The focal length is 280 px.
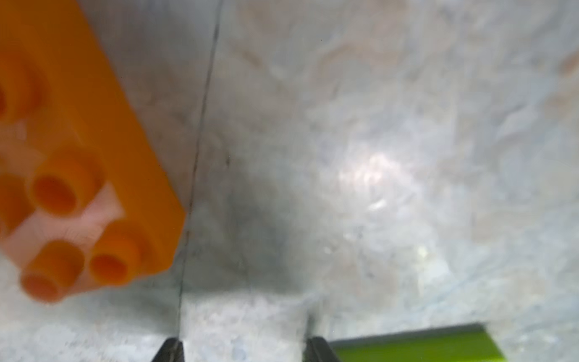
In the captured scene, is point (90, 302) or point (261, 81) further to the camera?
point (90, 302)

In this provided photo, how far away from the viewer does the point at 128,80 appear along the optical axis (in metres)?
0.06

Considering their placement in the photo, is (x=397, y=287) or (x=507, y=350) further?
(x=507, y=350)

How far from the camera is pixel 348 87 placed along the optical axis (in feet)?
0.21

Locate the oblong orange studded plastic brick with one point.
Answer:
[90, 105]

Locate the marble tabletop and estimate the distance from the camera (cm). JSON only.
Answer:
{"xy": [413, 148], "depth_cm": 7.3}

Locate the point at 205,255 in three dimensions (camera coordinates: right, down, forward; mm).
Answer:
(-25, 21, 81)

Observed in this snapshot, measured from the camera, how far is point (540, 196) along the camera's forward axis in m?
0.08

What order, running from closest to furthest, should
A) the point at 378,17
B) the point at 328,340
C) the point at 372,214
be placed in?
the point at 378,17, the point at 372,214, the point at 328,340

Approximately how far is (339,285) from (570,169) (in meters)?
0.06

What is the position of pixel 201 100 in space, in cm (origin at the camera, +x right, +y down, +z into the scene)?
(-2.0, -1.7, 6.1)

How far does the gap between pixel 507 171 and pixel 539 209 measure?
0.02 metres

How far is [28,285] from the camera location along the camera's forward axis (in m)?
0.05

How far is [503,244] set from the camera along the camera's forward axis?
91mm

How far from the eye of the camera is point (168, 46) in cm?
5.5

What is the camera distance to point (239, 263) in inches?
3.29

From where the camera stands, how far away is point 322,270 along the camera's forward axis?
0.09 metres

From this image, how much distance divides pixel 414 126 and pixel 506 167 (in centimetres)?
2.7
